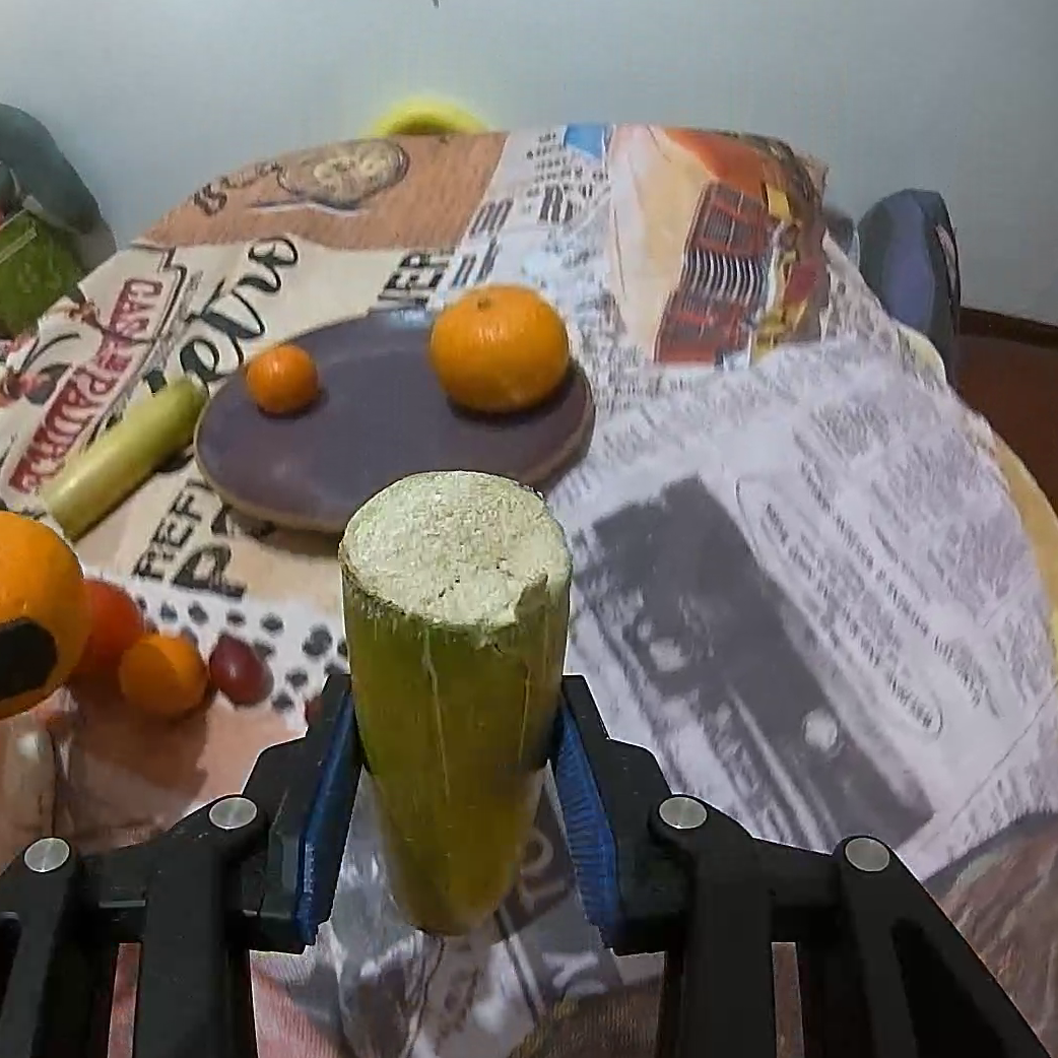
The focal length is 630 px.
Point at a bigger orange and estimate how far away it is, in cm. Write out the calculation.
Location: (498, 344)
Edges: (433, 369), (566, 331)
Span in the image = sqrt((566 - 433)**2 + (369 - 331)**2) = 138 px
Physical span ~ 6.5 cm
Distance from the camera = focal length * physical span / span in the image = 630 * 6.5 / 138 = 29.7 cm
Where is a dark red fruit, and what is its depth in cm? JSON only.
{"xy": [240, 668], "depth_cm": 21.0}
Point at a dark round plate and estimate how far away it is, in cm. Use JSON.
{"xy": [366, 438], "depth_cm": 30.3}
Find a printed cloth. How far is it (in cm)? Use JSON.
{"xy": [822, 501], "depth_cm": 23.5}
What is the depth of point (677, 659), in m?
0.204
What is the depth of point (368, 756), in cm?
10.4
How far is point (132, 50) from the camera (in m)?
0.975
